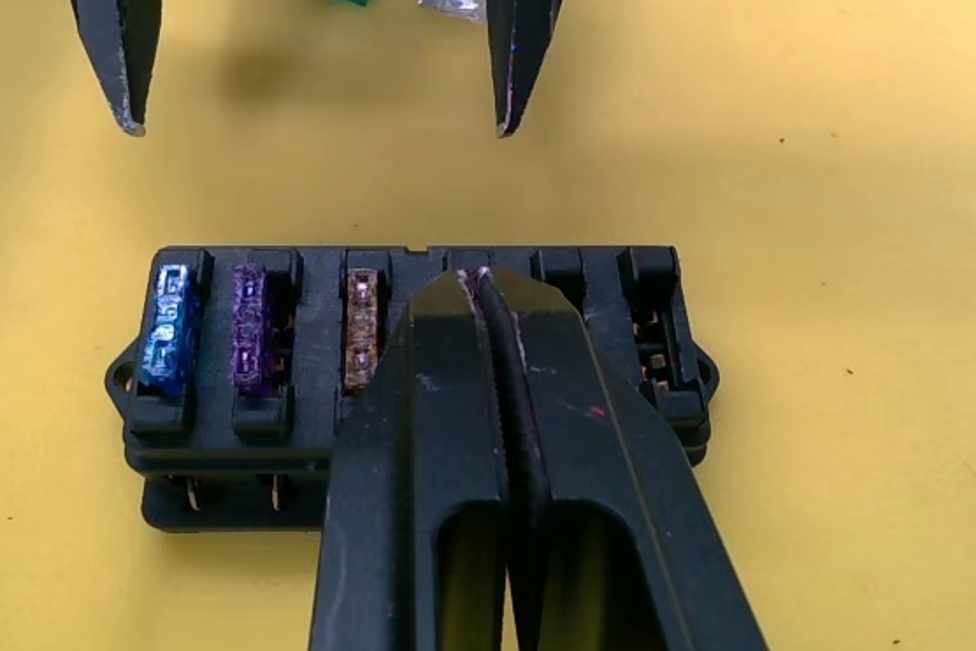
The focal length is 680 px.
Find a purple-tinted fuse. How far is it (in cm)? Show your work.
Position in the image: (251, 358)
Edge pixels: (244, 265), (255, 396)
Apparent size = √((255 − 244)² + (396 − 265)²) = 131 px
Physical size ≈ 2.1 cm
Depth = focal length × physical size / apparent size = 680 × 2.1 / 131 = 10.9 cm
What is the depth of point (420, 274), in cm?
11.9
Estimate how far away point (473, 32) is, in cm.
16.6
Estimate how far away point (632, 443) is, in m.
0.064
